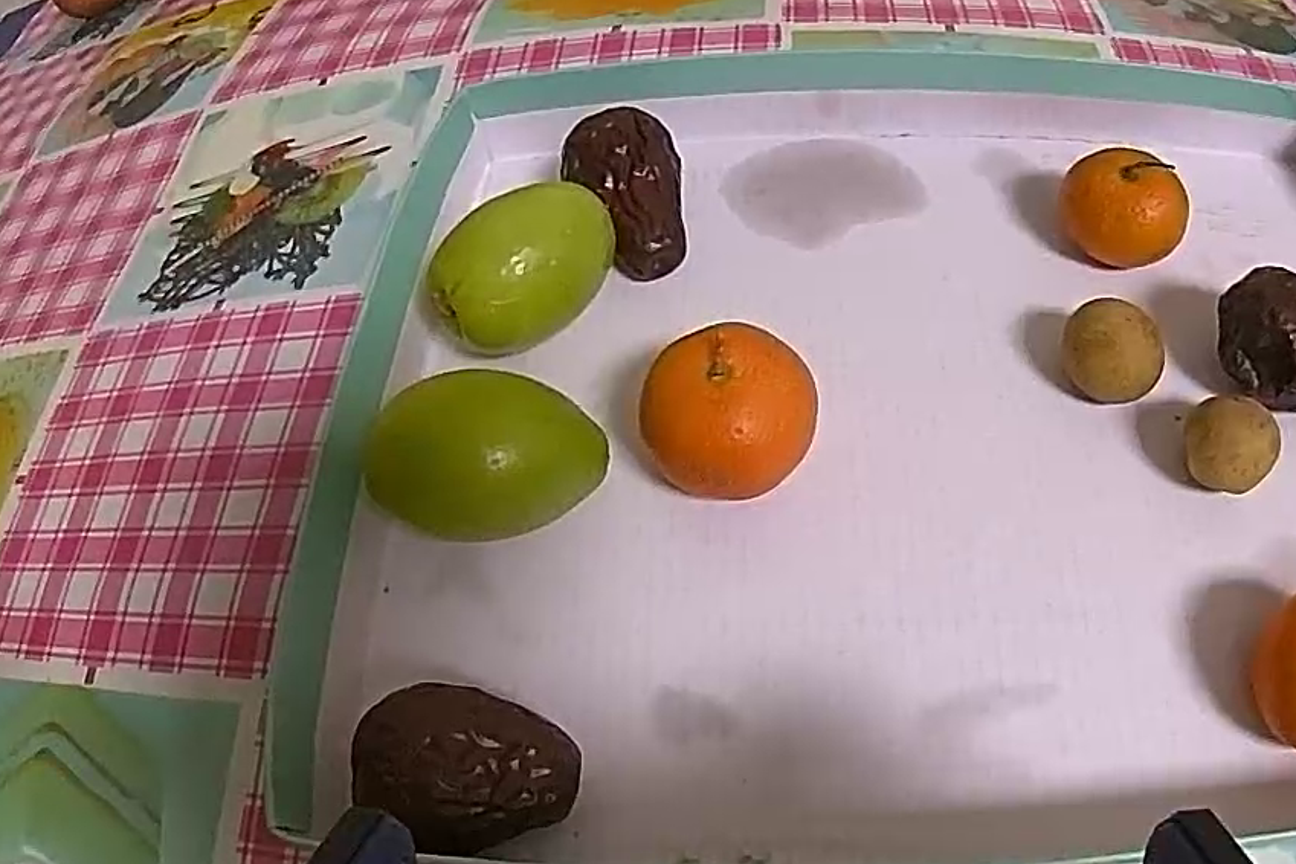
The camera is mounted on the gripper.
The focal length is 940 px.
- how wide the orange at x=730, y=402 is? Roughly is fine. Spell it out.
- four centimetres
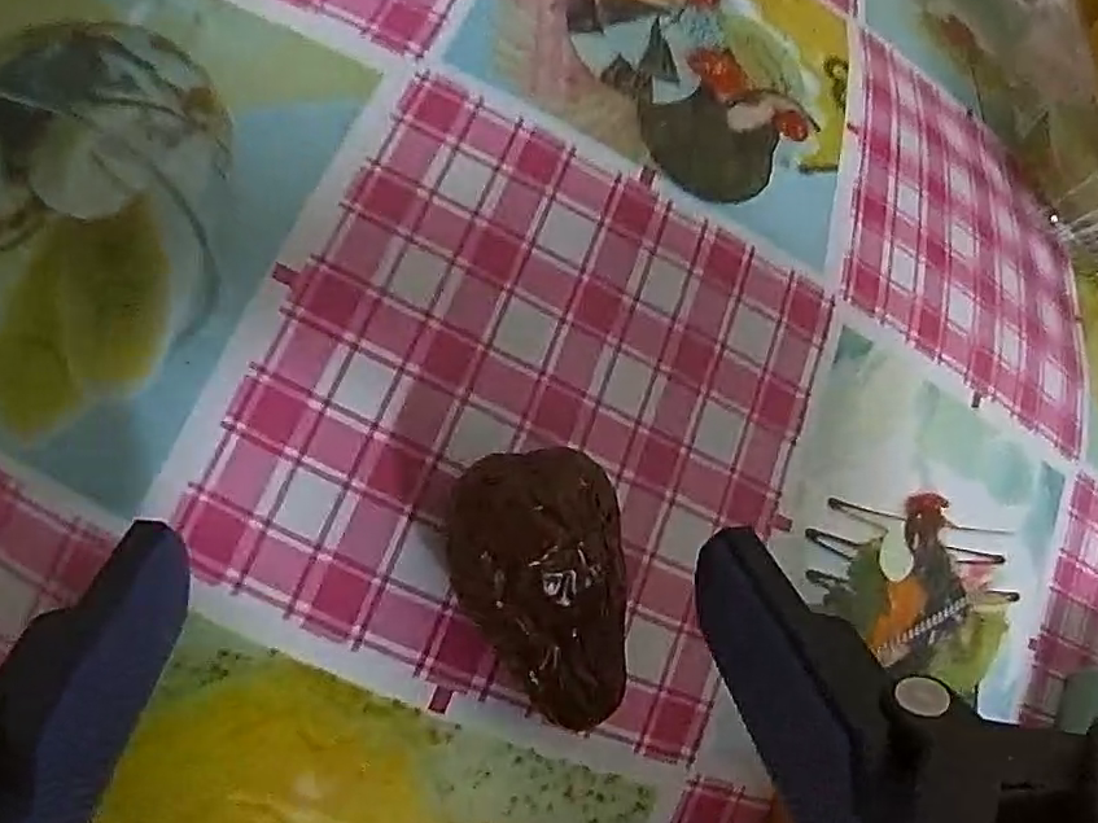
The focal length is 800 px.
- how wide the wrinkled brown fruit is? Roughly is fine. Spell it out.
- three centimetres
